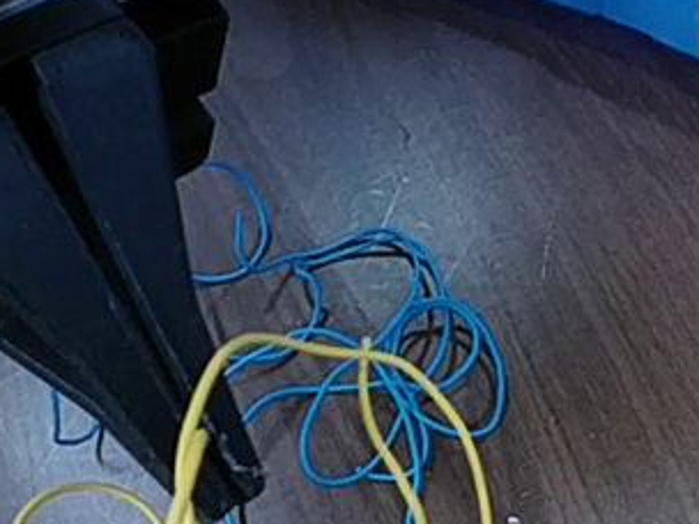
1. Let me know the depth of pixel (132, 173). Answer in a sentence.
The range from the camera to pixel (132, 173) is 0.119 meters.
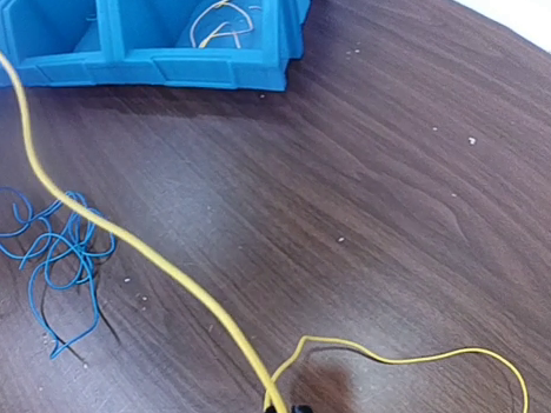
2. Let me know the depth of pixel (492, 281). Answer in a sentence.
The range from the camera to pixel (492, 281) is 0.243 meters.
